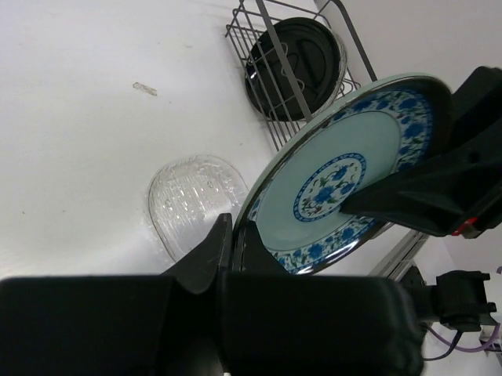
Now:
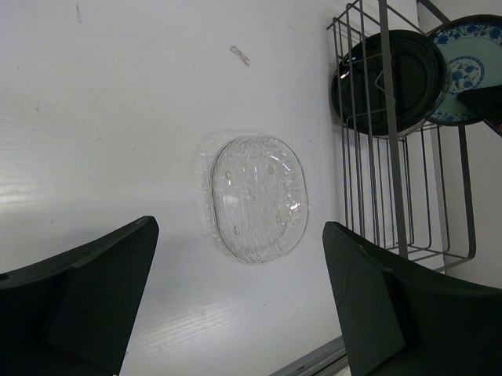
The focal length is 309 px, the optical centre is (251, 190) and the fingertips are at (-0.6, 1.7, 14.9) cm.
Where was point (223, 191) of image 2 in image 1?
[168, 219]
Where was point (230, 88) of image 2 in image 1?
[145, 122]
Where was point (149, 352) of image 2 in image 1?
out of view
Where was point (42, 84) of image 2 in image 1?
out of view
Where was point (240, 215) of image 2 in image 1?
[192, 236]
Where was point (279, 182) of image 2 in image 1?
[222, 193]
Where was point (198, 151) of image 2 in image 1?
[132, 191]
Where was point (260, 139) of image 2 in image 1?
[189, 160]
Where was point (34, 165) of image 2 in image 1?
out of view
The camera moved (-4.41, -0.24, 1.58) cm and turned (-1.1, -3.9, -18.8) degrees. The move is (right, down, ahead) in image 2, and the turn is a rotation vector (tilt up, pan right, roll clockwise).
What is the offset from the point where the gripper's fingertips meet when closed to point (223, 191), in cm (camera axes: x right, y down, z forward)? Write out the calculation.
Same point in image 1: (168, 219)
Lens distortion: small
Without the rotation = (168, 219) rotated by (1.1, 3.9, 18.8) degrees = (186, 188)
Shift in x = 186 − 223 = -37 px
Pixels from centre = 186 − 251 = -65 px
Depth = (focal length × move right − pixels from centre × move ahead) ÷ shift = (309 × (-4.41) − (-65) × 1.58) ÷ (-37) = (-1362.69 − (-102.7)) ÷ (-37) = -1259.99 ÷ (-37) = 34.1 cm
Right of the camera = (x − centre x) × depth ÷ focal length = (223 − 251) × 34.1 ÷ 309 = -3.1 cm
Down from the camera = (y − centre y) × depth ÷ focal length = (191 − 190) × 34.1 ÷ 309 = 0.1 cm
Offset = (right, down, depth) − fingertips = (-3.1, 0.1, 34.1) − (-0.6, 1.7, 14.9) = (-2.5, -1.6, 19.2) cm
If I closed now, would that point be between the fingertips? no
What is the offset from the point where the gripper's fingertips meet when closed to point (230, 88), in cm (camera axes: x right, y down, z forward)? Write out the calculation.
Same point in image 1: (145, 122)
Lens distortion: small
Without the rotation = (145, 122) rotated by (1.1, 3.9, 18.8) degrees = (195, 90)
Shift in x = 195 − 230 = -35 px
Pixels from centre = 195 − 251 = -56 px
Depth = (focal length × move right − pixels from centre × move ahead) ÷ shift = (309 × (-4.41) − (-56) × 1.58) ÷ (-35) = (-1362.69 − (-88.48)) ÷ (-35) = -1274.21 ÷ (-35) = 36.4 cm
Right of the camera = (x − centre x) × depth ÷ focal length = (230 − 251) × 36.4 ÷ 309 = -2.5 cm
Down from the camera = (y − centre y) × depth ÷ focal length = (88 − 190) × 36.4 ÷ 309 = -12.0 cm
Offset = (right, down, depth) − fingertips = (-2.5, -12.0, 36.4) − (-0.6, 1.7, 14.9) = (-1.9, -13.7, 21.5) cm
If I closed now, would that point be between the fingertips? no
